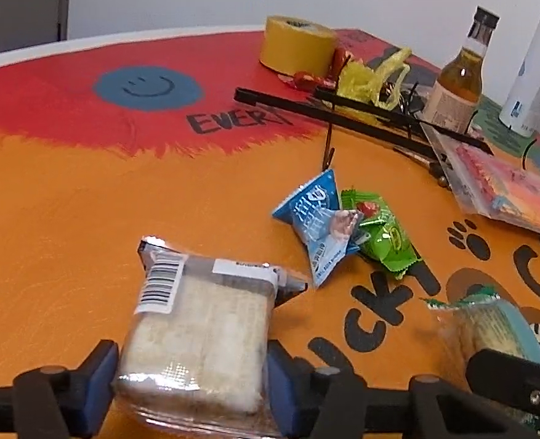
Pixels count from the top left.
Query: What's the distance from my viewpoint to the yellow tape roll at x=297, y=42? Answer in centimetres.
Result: 46 centimetres
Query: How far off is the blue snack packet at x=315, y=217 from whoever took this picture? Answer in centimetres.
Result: 25 centimetres
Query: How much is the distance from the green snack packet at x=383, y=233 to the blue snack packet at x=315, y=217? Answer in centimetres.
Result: 4 centimetres
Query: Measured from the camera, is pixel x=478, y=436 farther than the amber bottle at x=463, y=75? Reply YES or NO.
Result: NO
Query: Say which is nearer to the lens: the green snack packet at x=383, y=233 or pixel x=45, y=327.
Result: pixel x=45, y=327
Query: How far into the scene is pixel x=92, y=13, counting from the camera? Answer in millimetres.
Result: 1560 millimetres
